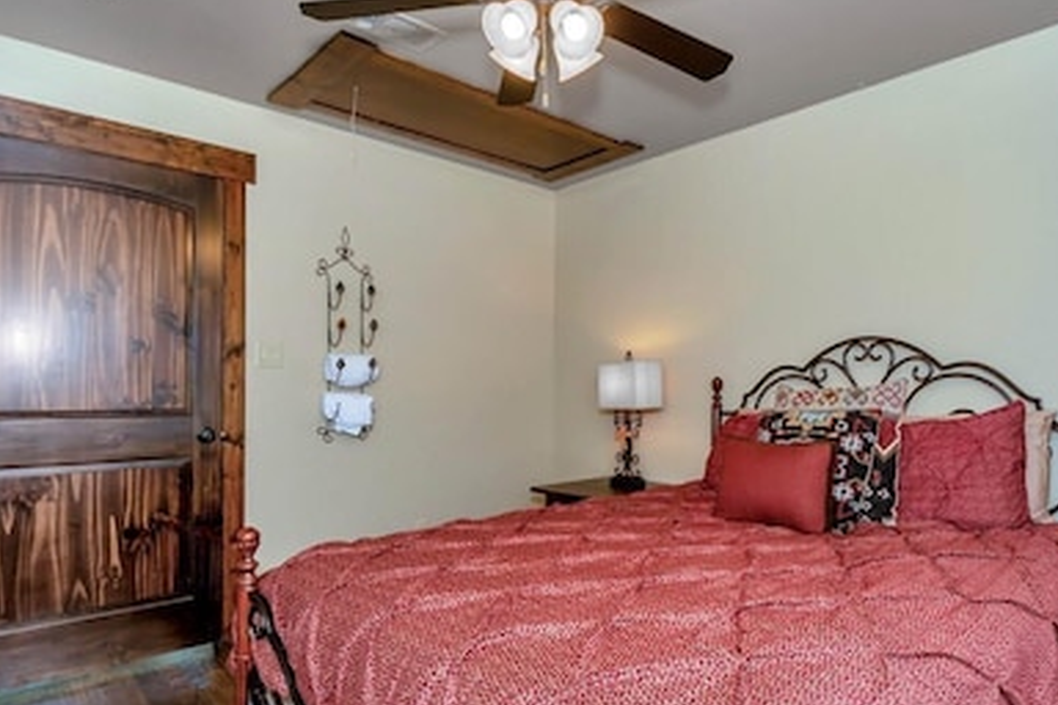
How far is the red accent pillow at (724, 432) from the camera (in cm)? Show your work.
Edges: (760, 413), (702, 482)
Real span ≈ 38.1 cm
Apparent span = √((760 − 702)² + (482 − 413)²) = 90 px
Focal length ≈ 710 px
Depth = focal length × real span ÷ apparent span = 710 × 38.1 ÷ 90 = 300.6 cm
